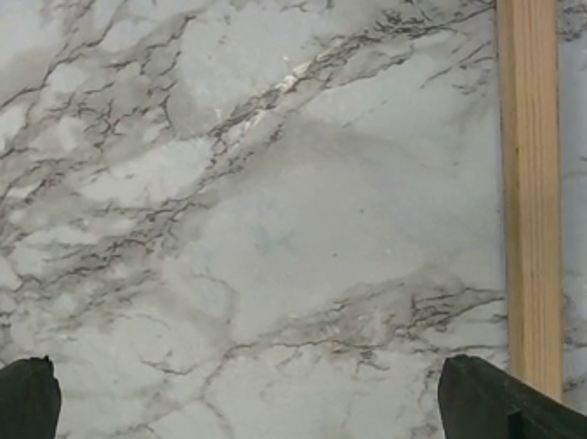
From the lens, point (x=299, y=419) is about 33.4 centimeters away.
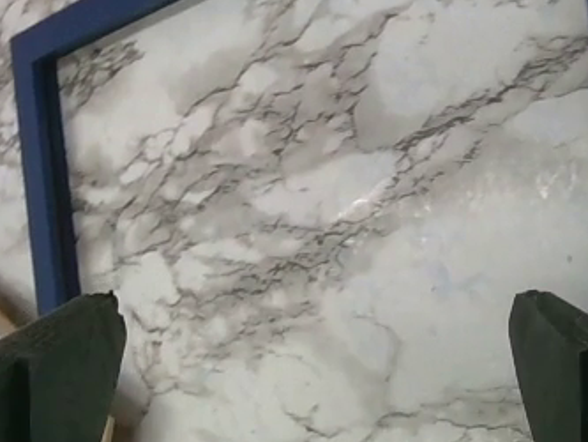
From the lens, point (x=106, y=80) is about 38.2 centimeters away.
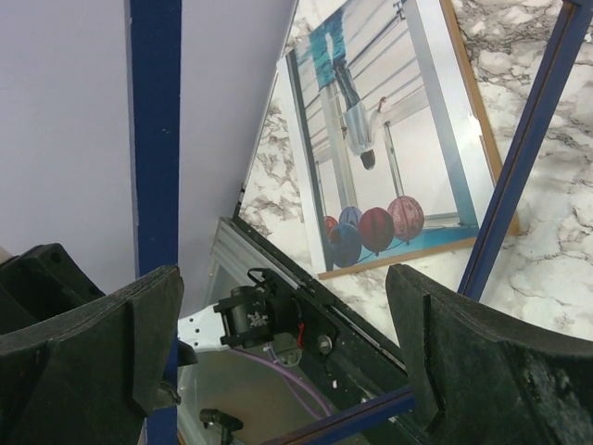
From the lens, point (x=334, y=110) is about 57.5 centimeters away.
